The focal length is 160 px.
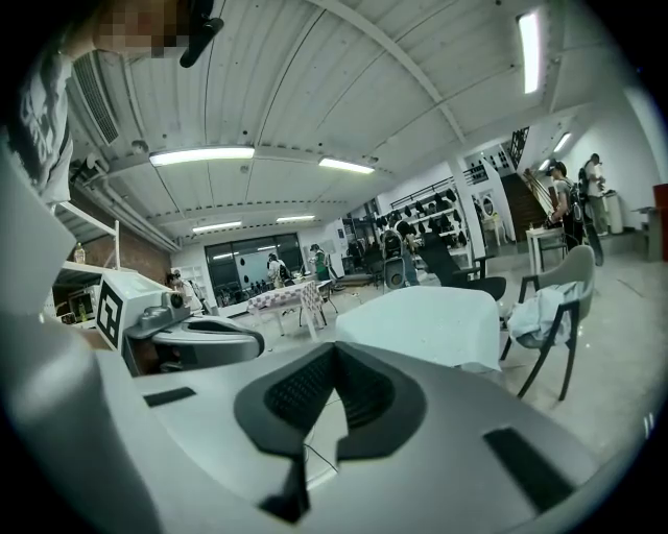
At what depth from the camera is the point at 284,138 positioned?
186.2 centimetres

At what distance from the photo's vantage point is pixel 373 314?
71.5 cm

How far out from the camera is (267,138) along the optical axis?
176.0 centimetres

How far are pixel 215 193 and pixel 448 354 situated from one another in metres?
3.881

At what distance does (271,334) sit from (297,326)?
49.6 cm

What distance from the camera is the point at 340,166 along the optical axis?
7.798 ft

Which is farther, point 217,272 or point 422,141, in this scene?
point 217,272

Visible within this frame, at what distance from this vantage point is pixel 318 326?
2.516m

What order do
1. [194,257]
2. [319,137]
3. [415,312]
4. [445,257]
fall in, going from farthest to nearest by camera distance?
[194,257] > [319,137] > [445,257] > [415,312]

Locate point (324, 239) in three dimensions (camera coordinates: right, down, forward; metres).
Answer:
(-0.332, -0.854, 5.409)

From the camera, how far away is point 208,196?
2.565 metres

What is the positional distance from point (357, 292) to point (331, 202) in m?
2.916

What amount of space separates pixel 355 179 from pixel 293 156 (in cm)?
204.7

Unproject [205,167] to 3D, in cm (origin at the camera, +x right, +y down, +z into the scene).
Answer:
(-200.4, -150.8, 181.2)

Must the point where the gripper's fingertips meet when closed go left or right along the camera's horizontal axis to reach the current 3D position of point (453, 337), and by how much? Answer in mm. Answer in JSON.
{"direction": "right", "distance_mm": 356}

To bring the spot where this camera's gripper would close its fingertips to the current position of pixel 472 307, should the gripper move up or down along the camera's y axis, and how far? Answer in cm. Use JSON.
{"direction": "down", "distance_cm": 11.0}

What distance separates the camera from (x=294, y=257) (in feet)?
17.713

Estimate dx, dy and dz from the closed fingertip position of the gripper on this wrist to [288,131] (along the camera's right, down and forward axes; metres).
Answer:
(-0.620, -1.893, 1.659)

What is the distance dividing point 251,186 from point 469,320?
3.673m

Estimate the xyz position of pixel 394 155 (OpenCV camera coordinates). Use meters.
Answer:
(1.307, -2.342, 2.891)

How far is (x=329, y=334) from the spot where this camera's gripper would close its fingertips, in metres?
2.325

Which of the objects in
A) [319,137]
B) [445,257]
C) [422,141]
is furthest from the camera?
[422,141]

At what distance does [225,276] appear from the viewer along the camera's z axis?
425.9cm

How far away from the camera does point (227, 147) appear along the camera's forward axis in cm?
130.1

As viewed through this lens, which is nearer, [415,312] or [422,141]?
[415,312]

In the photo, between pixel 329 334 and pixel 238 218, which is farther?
pixel 238 218

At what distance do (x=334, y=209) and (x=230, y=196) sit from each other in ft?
10.085
